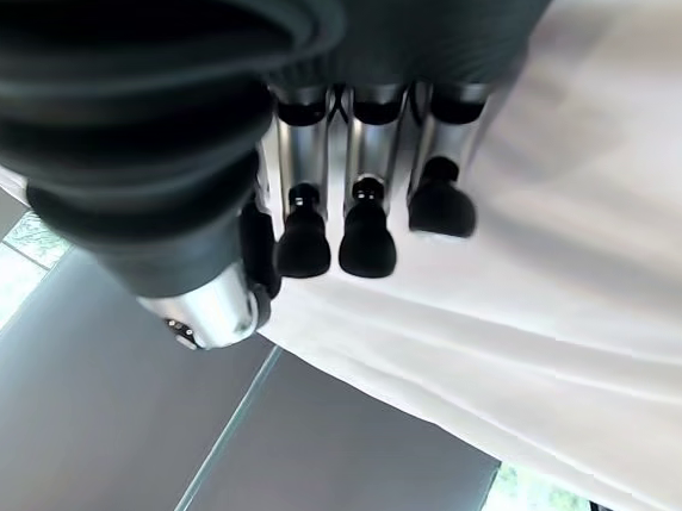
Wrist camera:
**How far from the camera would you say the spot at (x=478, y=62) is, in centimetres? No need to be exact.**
That's 7 cm.

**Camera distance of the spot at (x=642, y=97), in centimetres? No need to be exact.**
The depth is 9 cm.

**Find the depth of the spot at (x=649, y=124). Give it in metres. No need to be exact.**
Around 0.09 m.

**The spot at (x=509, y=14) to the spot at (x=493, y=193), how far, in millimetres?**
roughly 67 mm

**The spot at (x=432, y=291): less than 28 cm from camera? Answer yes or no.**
Yes

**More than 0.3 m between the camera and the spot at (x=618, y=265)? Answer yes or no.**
No

